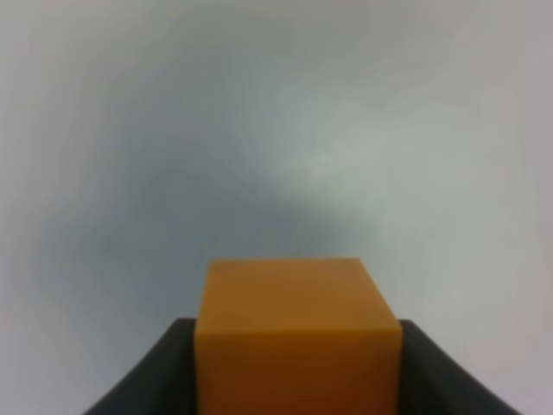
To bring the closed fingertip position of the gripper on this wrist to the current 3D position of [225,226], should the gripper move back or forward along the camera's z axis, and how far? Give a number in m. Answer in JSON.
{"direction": "forward", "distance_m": 0.066}

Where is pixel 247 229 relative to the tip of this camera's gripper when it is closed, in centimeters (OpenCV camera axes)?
(-1.6, -2.3, 6.6)

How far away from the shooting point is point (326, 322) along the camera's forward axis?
105 mm

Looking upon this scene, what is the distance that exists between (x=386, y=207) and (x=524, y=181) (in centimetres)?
5.0

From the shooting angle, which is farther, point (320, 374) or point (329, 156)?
point (329, 156)

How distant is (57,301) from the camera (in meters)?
0.19

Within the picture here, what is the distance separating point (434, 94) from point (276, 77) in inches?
2.22

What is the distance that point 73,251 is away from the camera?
191 millimetres

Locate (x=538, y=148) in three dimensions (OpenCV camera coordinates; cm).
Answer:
(9.2, -2.2, 18.9)

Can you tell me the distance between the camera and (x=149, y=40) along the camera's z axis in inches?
7.13

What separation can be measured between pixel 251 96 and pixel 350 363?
11.0 cm

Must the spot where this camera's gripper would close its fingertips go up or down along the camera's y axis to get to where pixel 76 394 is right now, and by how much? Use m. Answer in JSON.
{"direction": "down", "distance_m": 0.039}

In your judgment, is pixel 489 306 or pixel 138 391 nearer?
pixel 138 391

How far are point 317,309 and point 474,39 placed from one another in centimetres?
12.5

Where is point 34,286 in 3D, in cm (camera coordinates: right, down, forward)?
(-9.0, 2.8, 19.3)

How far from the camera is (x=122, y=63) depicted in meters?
0.18

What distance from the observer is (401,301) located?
0.637ft

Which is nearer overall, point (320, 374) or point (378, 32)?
point (320, 374)

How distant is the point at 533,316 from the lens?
0.20 m

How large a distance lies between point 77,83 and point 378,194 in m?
0.11

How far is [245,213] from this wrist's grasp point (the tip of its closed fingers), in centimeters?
7.4

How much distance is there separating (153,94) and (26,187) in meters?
0.06

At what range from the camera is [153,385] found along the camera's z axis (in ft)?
0.30

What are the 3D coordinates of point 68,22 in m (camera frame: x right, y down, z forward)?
(-0.072, -0.064, 0.180)

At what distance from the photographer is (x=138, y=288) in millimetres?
193
